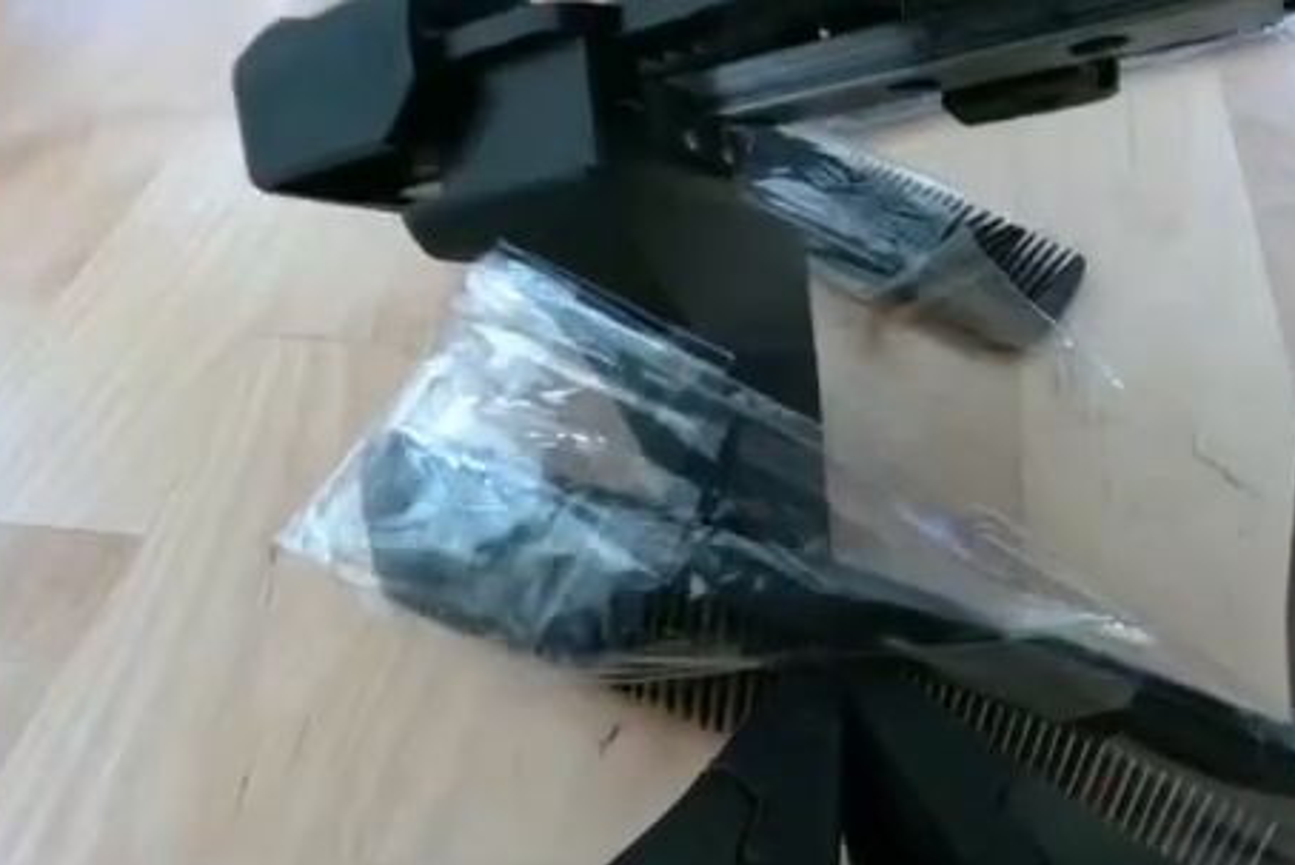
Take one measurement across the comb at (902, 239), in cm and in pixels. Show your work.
Actual size ≈ 2.5 cm
Endpoints: (877, 304), (926, 182)
Apparent size = sqrt((926 - 877)^2 + (304 - 182)^2) = 131 px
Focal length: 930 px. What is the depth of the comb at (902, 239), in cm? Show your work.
Distance from the camera = focal length * actual size / apparent size = 930 * 2.5 / 131 = 17.7 cm
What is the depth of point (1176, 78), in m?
0.205
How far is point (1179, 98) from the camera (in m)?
0.200
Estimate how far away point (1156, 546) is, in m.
0.135
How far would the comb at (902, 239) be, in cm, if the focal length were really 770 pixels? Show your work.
Distance from the camera = focal length * actual size / apparent size = 770 * 2.5 / 131 = 14.7 cm
